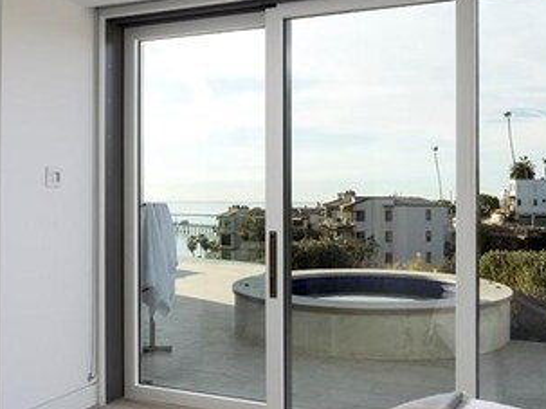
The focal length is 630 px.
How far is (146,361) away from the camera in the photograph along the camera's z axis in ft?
13.6

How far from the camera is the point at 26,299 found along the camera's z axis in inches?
139

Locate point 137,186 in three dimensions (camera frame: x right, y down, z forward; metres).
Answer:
(-0.86, -0.11, 4.14)

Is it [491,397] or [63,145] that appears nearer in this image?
[491,397]

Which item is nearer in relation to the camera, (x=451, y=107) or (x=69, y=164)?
(x=451, y=107)

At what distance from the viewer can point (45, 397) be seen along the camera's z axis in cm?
365

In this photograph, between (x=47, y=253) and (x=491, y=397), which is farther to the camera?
(x=47, y=253)

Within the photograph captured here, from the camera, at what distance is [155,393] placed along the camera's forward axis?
4028 millimetres

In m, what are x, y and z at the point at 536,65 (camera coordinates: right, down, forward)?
(1.26, -0.66, 2.96)

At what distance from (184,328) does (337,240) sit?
122cm

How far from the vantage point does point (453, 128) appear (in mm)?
3164

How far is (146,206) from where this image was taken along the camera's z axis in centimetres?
413

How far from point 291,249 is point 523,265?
49.7 inches

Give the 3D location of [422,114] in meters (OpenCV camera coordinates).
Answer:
(0.78, -0.47, 3.26)

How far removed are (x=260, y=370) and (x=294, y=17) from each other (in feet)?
6.74

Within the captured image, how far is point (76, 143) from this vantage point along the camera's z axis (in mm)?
3891

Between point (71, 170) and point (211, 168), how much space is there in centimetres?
83

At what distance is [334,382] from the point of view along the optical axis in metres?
3.51

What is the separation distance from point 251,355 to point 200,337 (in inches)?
14.9

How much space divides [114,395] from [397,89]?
260 centimetres

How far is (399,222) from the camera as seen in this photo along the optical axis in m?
3.31
